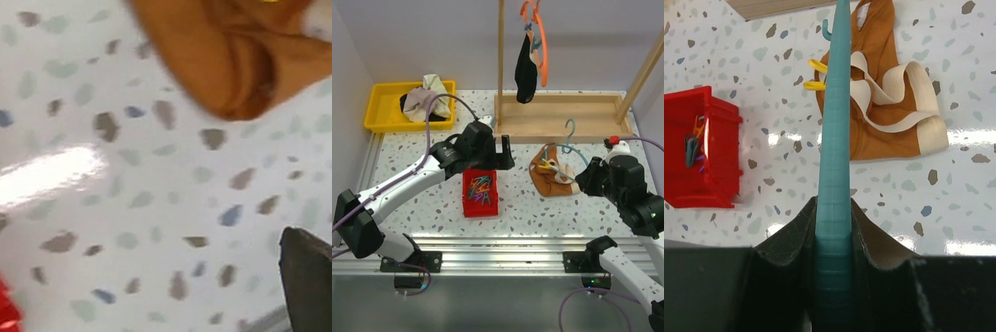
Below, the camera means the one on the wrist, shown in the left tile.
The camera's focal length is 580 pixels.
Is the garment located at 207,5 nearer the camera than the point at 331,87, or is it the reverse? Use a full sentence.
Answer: From the camera's viewpoint, the closer of the garment located at 207,5 and the point at 331,87 is the garment located at 207,5.
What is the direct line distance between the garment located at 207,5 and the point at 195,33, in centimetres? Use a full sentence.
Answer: The estimated distance from the point at 195,33 to the garment located at 207,5 is 2.0 centimetres.
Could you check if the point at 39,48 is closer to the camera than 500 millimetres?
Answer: Yes.
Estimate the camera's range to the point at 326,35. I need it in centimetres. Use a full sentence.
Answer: The point at 326,35 appears at a camera distance of 34.0 centimetres.
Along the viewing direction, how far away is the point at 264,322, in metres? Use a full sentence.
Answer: The point at 264,322 lies at roughly 0.434 metres from the camera.
